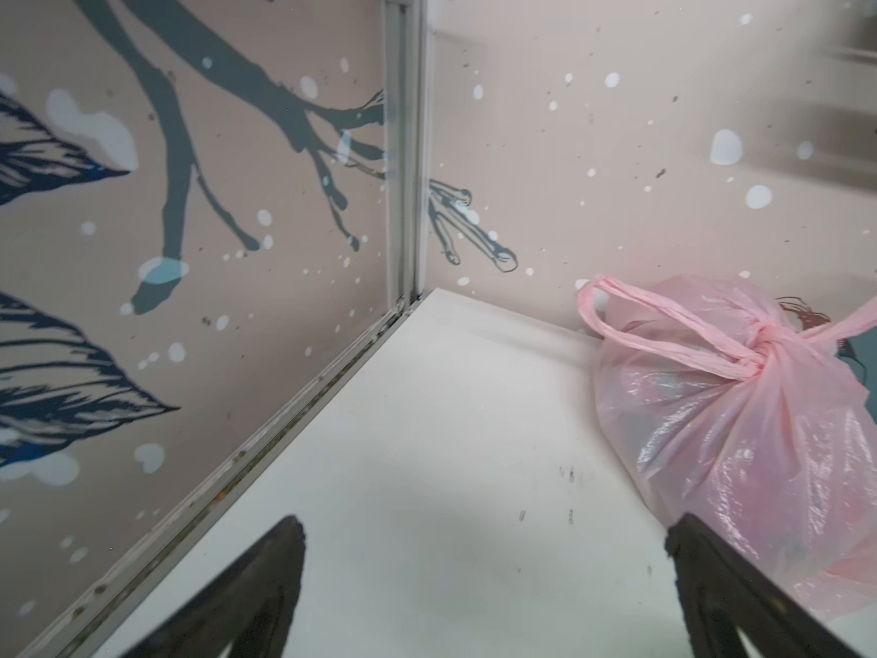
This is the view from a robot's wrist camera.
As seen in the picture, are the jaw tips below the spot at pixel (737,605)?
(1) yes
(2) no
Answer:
2
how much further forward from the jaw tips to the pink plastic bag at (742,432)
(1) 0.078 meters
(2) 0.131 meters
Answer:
2
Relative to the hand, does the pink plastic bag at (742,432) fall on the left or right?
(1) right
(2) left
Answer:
1
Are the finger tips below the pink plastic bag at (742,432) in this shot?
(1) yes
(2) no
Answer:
1
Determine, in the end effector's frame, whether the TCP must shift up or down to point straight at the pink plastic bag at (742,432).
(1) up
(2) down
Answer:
2
